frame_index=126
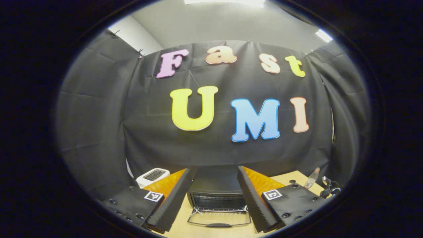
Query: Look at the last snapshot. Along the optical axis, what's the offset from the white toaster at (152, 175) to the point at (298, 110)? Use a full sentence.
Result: Depth-wise, the point at (298, 110) exceeds the white toaster at (152, 175) by 16.5cm.
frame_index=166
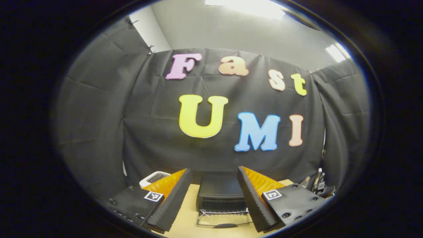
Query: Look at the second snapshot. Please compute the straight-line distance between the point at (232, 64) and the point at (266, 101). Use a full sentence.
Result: The distance separating the point at (232, 64) and the point at (266, 101) is roughly 46.9cm.
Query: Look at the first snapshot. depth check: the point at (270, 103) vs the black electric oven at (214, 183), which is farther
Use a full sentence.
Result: From the camera's viewpoint, the farther of the point at (270, 103) and the black electric oven at (214, 183) is the point at (270, 103).
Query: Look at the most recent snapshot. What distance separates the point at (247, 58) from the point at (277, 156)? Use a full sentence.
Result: The Euclidean distance from the point at (247, 58) to the point at (277, 156) measures 104.6cm.
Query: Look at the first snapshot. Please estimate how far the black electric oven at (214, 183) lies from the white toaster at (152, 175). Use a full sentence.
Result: As the crow flies, the black electric oven at (214, 183) to the white toaster at (152, 175) is 36.6cm.
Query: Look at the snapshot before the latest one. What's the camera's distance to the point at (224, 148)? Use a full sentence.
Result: The point at (224, 148) has a depth from the camera of 68.2cm.
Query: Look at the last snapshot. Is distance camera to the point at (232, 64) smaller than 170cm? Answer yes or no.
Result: yes
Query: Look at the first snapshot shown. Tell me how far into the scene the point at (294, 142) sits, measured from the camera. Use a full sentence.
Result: The point at (294, 142) appears at a camera distance of 63.1cm.
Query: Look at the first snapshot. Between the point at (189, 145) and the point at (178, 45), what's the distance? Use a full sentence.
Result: A string stretched from the point at (189, 145) to the point at (178, 45) would measure 111.5cm.
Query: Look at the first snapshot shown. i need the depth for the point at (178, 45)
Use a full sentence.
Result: The point at (178, 45) has a depth from the camera of 81.0cm.
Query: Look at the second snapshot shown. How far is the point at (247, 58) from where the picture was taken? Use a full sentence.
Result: The camera is separated from the point at (247, 58) by 82.2cm.
